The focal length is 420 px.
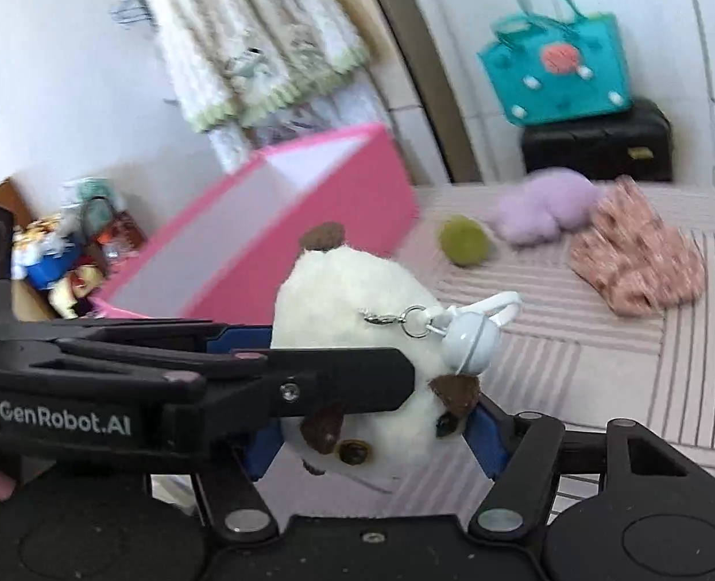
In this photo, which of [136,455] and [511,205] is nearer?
[136,455]

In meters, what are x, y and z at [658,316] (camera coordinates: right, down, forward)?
(0.202, 0.016, 0.236)

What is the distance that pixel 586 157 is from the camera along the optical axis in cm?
80.3

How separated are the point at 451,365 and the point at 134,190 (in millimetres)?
1657

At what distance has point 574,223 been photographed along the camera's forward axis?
325 millimetres

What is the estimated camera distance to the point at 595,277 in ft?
0.880

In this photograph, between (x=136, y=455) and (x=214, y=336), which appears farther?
(x=214, y=336)

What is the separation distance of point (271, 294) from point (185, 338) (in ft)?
0.480

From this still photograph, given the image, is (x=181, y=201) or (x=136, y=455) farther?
(x=181, y=201)

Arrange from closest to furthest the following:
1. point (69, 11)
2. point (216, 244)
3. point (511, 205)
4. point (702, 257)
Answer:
point (702, 257) → point (511, 205) → point (216, 244) → point (69, 11)

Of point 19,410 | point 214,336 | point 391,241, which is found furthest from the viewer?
point 391,241

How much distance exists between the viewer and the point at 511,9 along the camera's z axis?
2.775 feet

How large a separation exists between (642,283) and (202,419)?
0.260 meters

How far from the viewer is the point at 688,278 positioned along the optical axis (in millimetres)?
223

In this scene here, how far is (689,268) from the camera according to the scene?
0.229m

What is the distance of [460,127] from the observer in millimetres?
1285

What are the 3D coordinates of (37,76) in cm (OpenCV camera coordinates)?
(-116.5, -78.3, 107.7)

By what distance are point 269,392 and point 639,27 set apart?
1.109 metres

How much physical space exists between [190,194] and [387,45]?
0.964 meters

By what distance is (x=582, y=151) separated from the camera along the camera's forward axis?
80.0cm

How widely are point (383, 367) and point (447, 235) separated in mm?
262

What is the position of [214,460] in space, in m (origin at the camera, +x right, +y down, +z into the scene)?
(-0.030, 0.035, 0.080)

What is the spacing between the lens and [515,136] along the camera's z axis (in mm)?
1096
